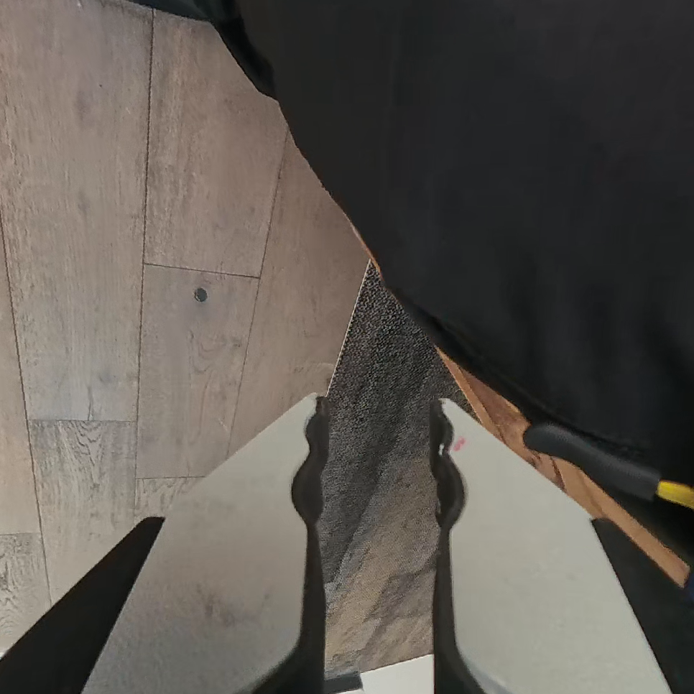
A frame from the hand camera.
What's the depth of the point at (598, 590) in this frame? 2.9 in
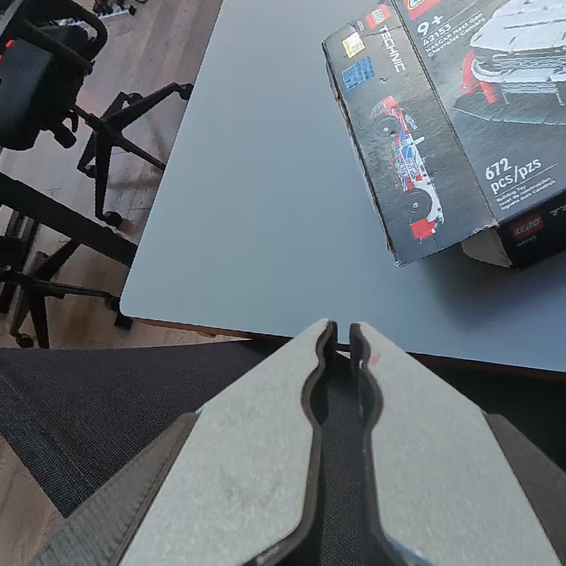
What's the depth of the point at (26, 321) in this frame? 93.7 in
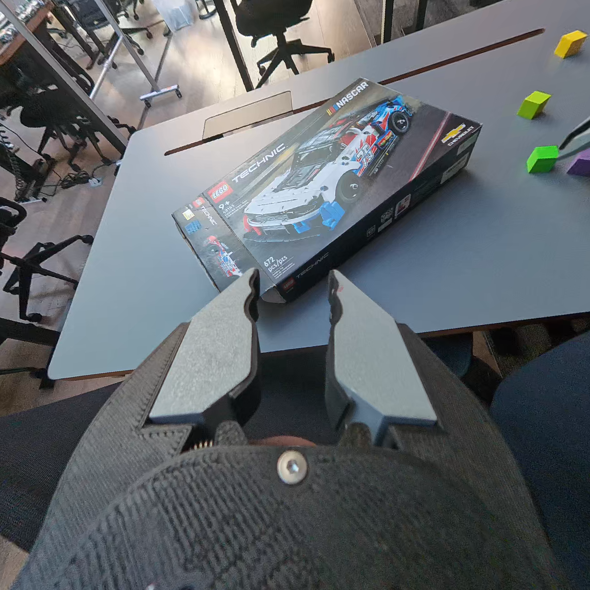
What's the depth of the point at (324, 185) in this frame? 15.6 in
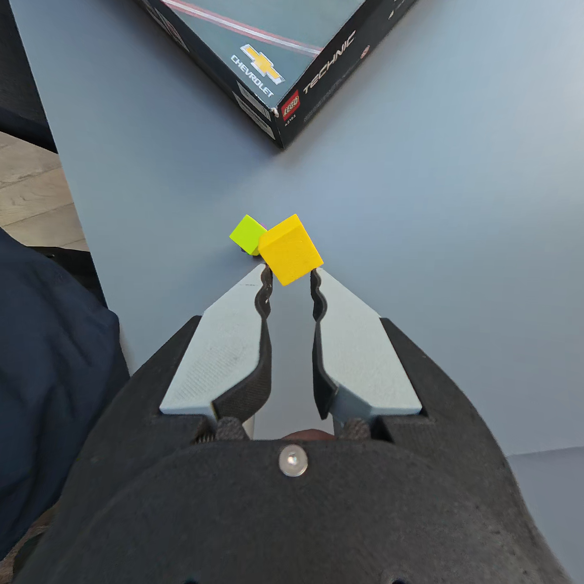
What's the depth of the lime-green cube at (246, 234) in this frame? 8.5 in
